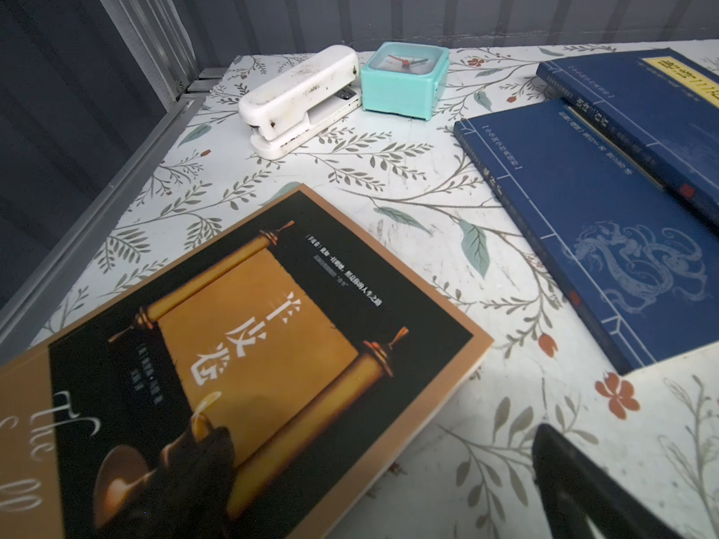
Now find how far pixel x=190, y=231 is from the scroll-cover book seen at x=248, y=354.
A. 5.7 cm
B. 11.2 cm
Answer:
B
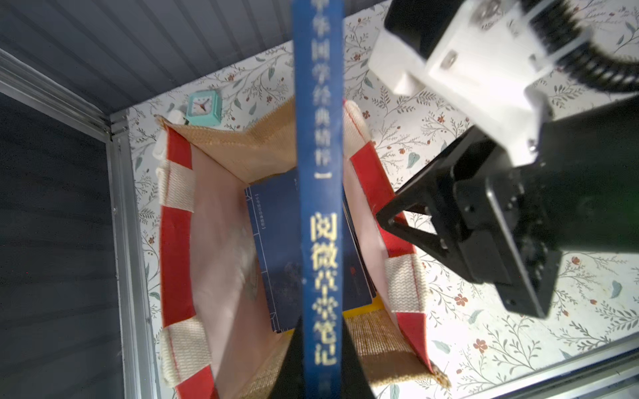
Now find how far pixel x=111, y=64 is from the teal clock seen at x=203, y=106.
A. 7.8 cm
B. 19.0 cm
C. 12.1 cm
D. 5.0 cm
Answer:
B
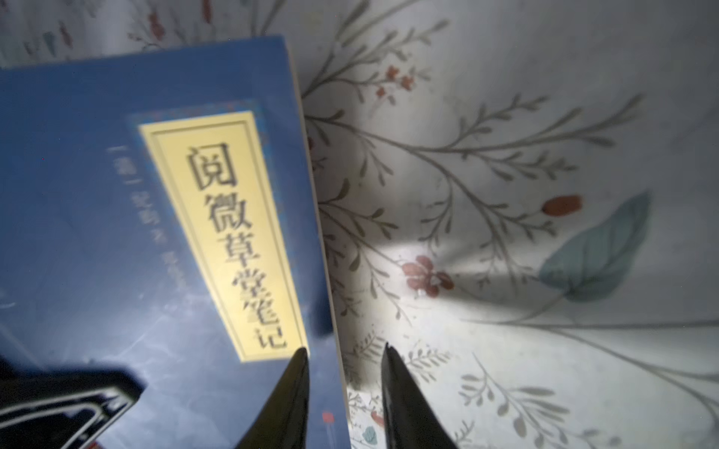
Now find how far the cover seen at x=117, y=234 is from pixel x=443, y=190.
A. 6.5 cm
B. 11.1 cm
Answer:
B
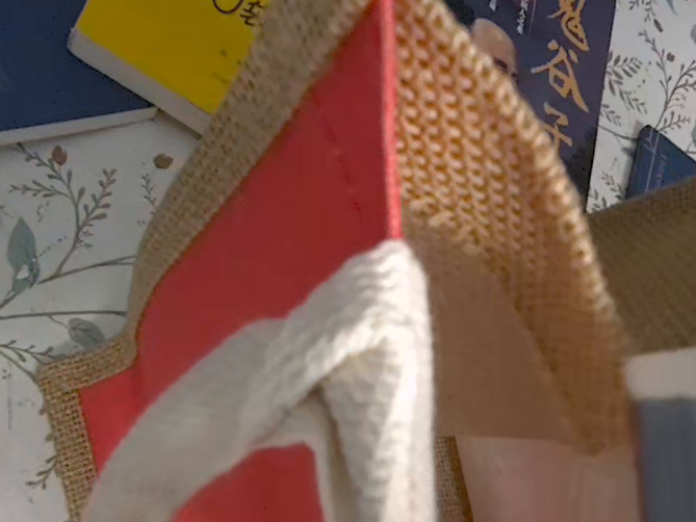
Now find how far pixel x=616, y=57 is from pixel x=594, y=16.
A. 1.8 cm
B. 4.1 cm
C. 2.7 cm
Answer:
B
